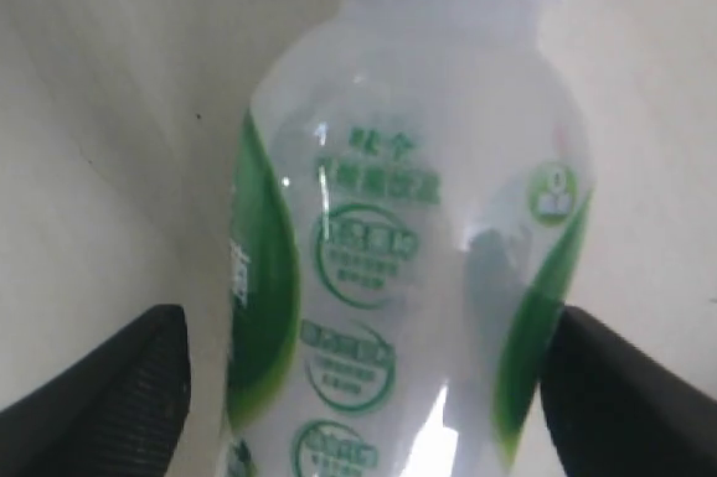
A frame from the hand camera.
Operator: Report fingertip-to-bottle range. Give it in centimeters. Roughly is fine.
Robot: Close to 3 cm.
